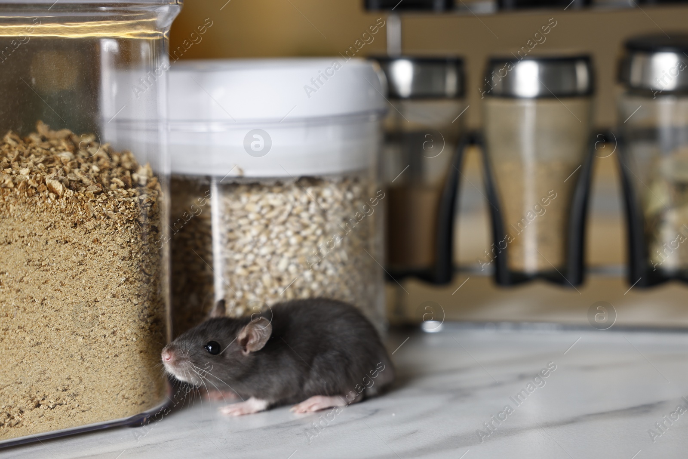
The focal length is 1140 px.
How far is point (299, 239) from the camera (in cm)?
45.6
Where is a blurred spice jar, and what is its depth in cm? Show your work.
Pixel: (538, 165)
Opposite edges: (536, 276), (540, 58)
Apparent span = √((540 - 536)² + (276 - 58)²) = 218 px
Actual span ≈ 9.9 cm
Distance = focal length · actual span / apparent span = 1140 · 9.9 / 218 = 51.8 cm
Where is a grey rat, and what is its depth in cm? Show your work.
Pixel: (285, 356)
Opposite edges: (161, 356), (388, 356)
Apparent span = 388 - 161 = 227 px
Actual span ≈ 8.6 cm
Distance = focal length · actual span / apparent span = 1140 · 8.6 / 227 = 43.2 cm
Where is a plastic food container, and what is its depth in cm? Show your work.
Pixel: (274, 183)
Opposite edges: (264, 307), (285, 60)
Apparent span = √((285 - 264)² + (307 - 60)²) = 248 px
Actual span ≈ 9.9 cm
Distance = focal length · actual span / apparent span = 1140 · 9.9 / 248 = 45.5 cm
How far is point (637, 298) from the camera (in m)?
0.57
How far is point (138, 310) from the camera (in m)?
0.41
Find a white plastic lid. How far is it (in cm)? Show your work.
Pixel: (275, 115)
Opposite edges: (170, 120), (385, 109)
Apparent span = √((385 - 170)² + (120 - 109)²) = 215 px
Actual span ≈ 8.4 cm
Distance = focal length · actual span / apparent span = 1140 · 8.4 / 215 = 44.5 cm
